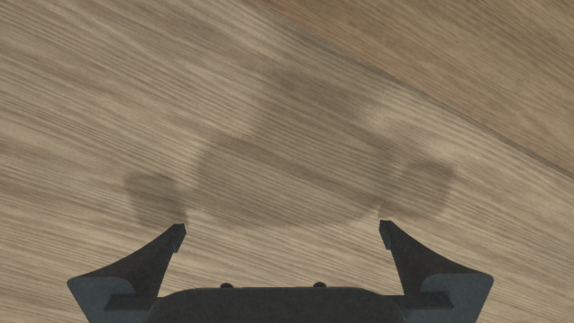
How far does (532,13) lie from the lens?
0.687 metres

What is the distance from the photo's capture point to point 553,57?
2.419 feet

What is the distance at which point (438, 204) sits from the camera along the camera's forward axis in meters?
0.157

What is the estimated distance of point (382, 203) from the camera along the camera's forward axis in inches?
6.16

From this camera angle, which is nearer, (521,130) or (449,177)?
(449,177)

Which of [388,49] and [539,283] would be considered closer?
[539,283]

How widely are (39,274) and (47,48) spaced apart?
152 millimetres

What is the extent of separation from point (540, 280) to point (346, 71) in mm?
199

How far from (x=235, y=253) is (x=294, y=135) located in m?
0.087

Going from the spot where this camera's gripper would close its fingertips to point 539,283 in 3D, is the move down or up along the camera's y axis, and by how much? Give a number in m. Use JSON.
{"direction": "down", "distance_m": 0.046}

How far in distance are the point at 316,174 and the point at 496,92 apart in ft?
2.877

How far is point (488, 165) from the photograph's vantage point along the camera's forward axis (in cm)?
14.5

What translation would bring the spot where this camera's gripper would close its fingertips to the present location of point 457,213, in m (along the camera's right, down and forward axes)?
(0.102, -0.006, 0.004)

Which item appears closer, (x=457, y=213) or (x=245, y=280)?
(x=457, y=213)

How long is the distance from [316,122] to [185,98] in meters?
0.062

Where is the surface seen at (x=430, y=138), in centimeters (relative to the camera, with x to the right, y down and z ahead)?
(7.1, -1.1, 13.8)

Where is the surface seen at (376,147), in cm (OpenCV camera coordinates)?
(4.5, -0.7, 14.0)

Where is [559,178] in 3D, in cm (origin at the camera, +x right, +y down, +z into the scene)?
(14.6, 0.9, 14.9)

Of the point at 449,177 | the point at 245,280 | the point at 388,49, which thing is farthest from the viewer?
the point at 388,49

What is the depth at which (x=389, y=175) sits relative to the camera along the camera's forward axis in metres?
0.148

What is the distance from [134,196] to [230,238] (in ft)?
0.191

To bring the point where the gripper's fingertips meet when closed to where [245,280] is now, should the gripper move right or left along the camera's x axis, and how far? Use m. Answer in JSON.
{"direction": "left", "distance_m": 0.025}

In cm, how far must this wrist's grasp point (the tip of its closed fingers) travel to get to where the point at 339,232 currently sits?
3.7

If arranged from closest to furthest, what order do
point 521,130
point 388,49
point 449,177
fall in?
1. point 449,177
2. point 388,49
3. point 521,130

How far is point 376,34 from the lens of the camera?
0.708 metres

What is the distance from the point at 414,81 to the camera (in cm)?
76.4

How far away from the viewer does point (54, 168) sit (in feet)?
0.474
